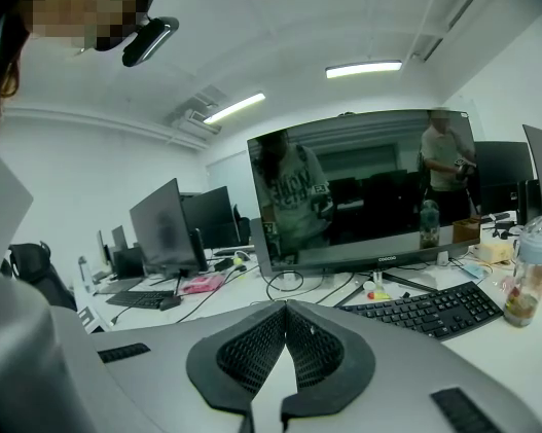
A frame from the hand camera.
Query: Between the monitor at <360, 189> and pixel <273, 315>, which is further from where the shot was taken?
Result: The monitor at <360, 189> is more distant.
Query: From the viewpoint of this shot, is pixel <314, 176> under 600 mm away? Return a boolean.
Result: true
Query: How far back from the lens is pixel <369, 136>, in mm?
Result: The depth is 286 mm.
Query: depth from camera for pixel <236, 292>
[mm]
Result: Roughly 531 mm.
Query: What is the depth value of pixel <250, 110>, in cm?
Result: Approximately 284.4 cm.
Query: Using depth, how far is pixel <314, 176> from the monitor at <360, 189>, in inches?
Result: I'd say 4.3 in.
